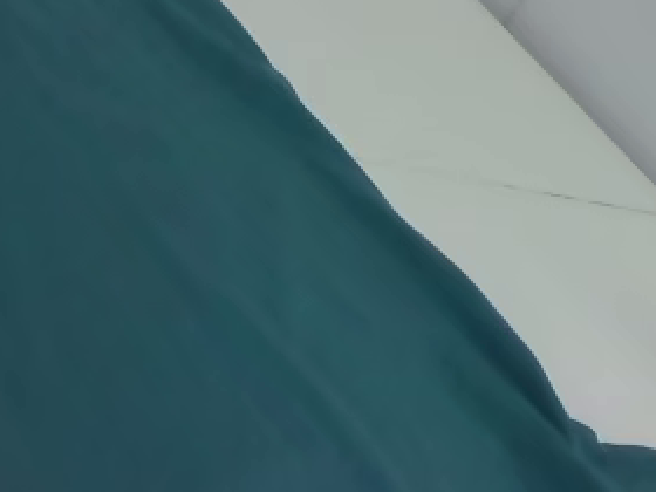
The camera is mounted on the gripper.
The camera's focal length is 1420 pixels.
What distance separates point (19, 200) from the camera, in m?
0.418 m
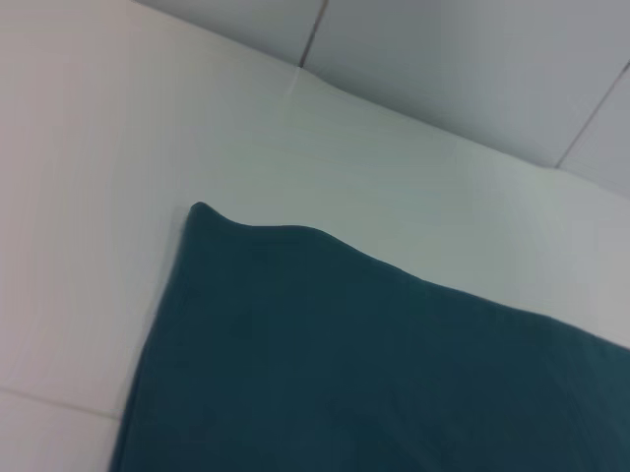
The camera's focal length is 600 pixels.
What distance separates point (154, 158) from the camera, in m?
0.466 m
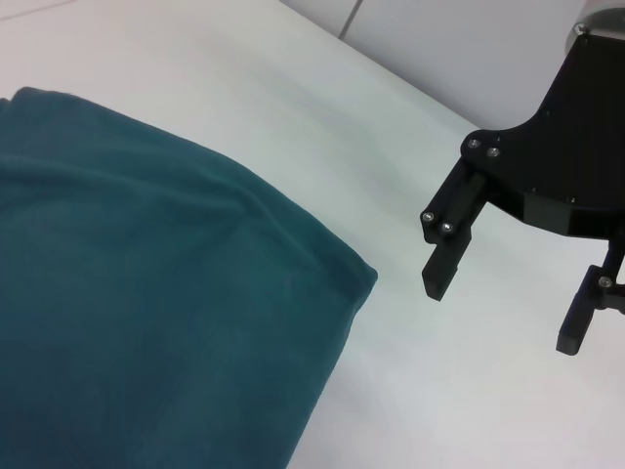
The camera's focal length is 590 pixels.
What distance separates point (270, 306) from the camera, in m?
0.348 m
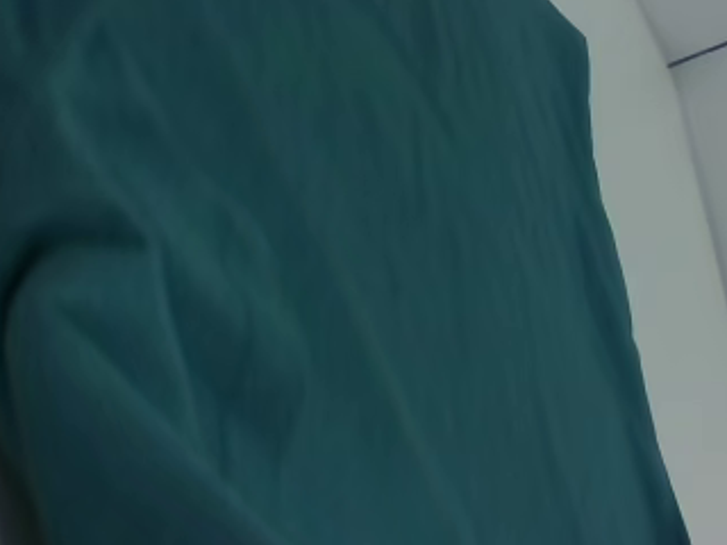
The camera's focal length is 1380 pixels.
What distance separates point (600, 135) from the camera, in m?
0.872 m
